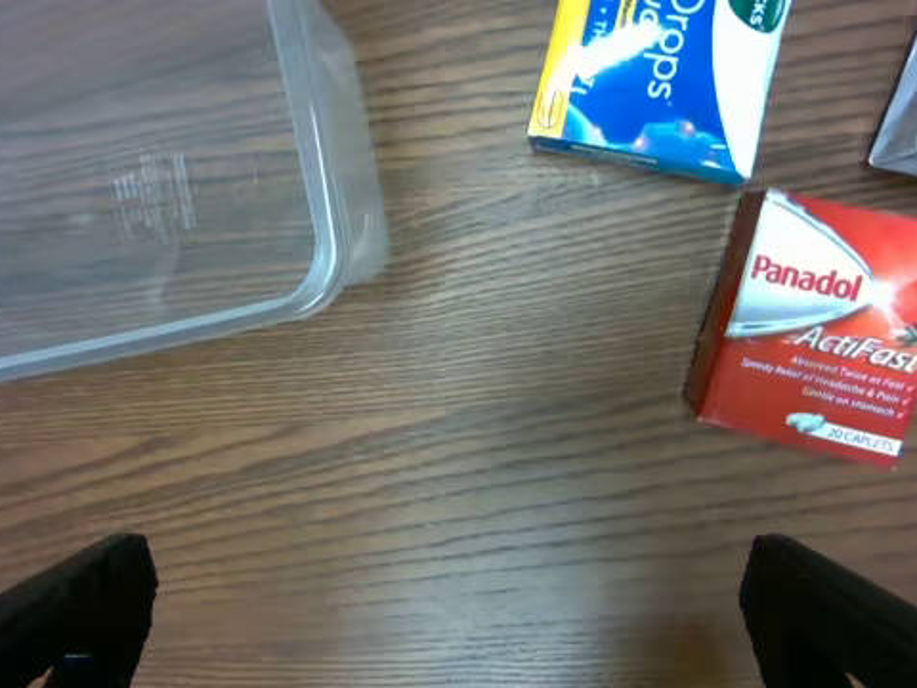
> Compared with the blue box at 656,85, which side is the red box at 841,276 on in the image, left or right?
Right.
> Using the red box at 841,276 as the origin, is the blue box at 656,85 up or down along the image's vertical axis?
Up.
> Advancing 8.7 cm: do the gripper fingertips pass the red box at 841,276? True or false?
False.
